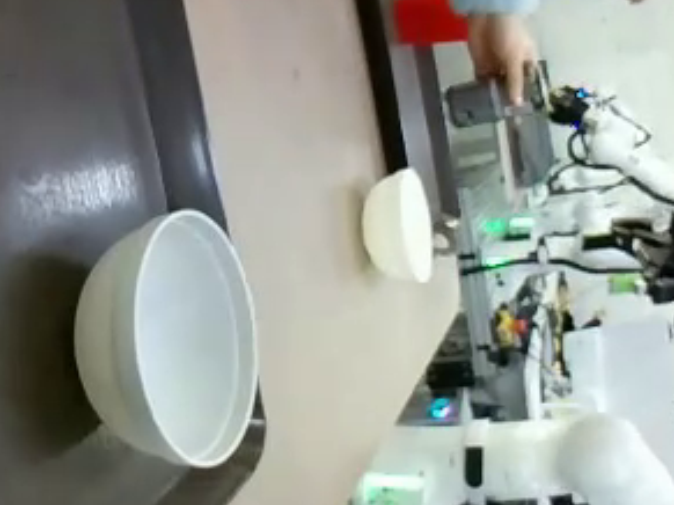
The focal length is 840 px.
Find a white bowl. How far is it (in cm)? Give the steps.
Position in the image: (397, 209)
Edges: (397, 172), (397, 276)
Span in the image = 276 - 172 = 104 px
True span ~ 9.9 cm
Depth = focal length * true span / span in the image = 840 * 9.9 / 104 = 80.0 cm
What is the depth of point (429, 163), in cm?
115.9
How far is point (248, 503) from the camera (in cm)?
51.5
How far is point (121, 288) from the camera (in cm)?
31.2
